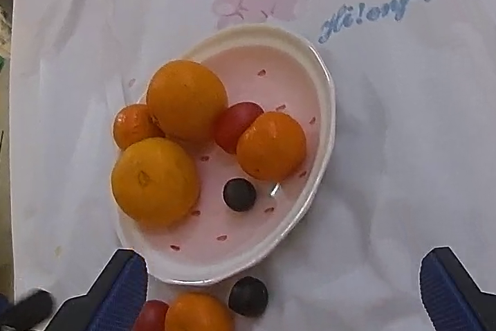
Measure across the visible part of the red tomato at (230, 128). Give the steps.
True size ≈ 3.7 cm
Opposite edges: (219, 145), (250, 101)
Size in the image = √((250 − 219)² + (145 − 101)²) = 54 px
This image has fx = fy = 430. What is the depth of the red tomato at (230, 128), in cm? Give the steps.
Distance from the camera = focal length × true size / size in the image = 430 × 3.7 / 54 = 29.5 cm
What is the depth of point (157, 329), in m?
0.257
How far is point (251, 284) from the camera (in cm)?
24.1
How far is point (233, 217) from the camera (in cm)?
29.0
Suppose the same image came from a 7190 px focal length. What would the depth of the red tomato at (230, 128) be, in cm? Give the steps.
Distance from the camera = focal length × true size / size in the image = 7190 × 3.7 / 54 = 492.6 cm
